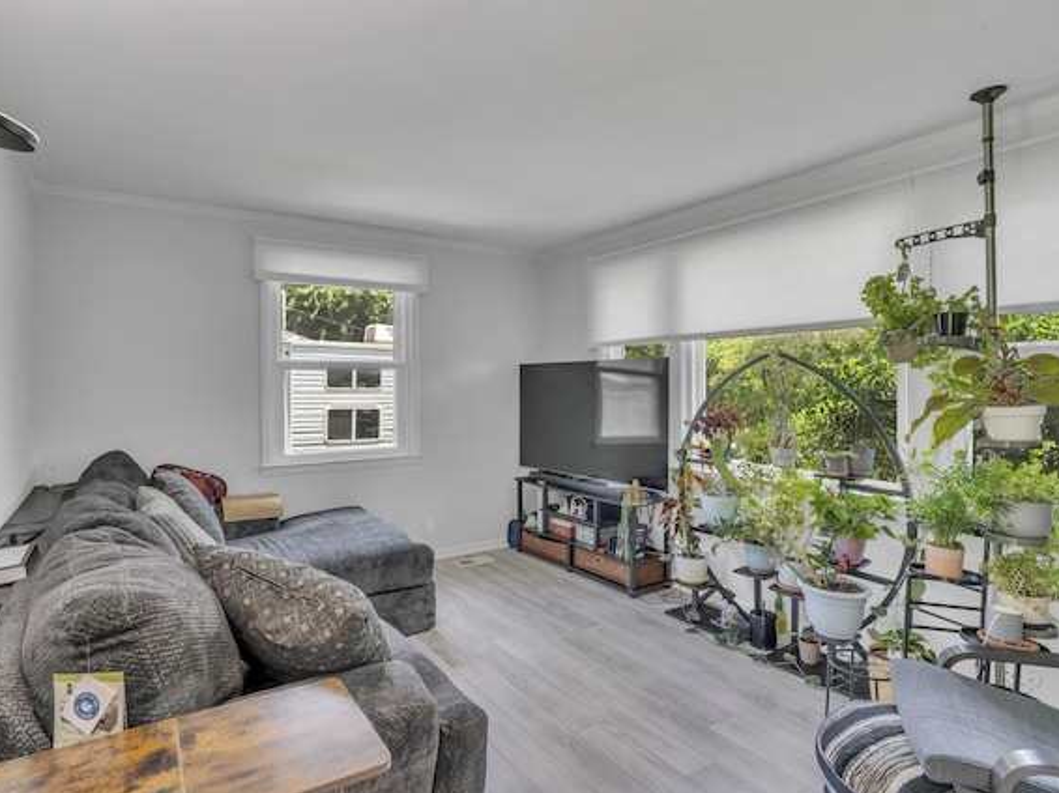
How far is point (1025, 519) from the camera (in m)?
1.935
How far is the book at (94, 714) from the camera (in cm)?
106.6
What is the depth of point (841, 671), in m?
2.609
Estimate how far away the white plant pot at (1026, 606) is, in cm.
191.5
